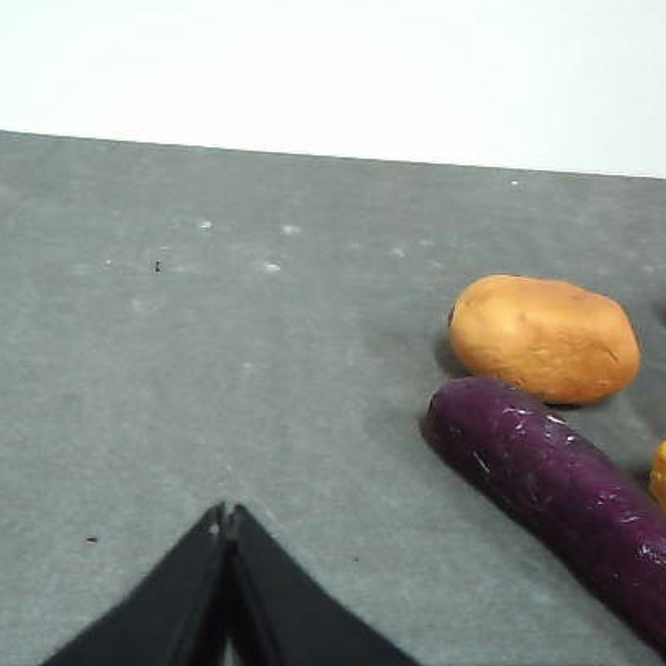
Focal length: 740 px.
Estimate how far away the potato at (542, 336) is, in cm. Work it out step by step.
Real span: about 9.3 cm
Edges: (453, 304), (637, 371)
Span in pixels = sqrt((637 - 453)^2 + (371 - 304)^2) = 196 px
Distance = focal length * real span / span in pixels = 740 * 9.3 / 196 = 35.1 cm
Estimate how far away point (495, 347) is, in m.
0.36
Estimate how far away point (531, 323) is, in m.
0.35
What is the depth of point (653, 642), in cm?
26.3
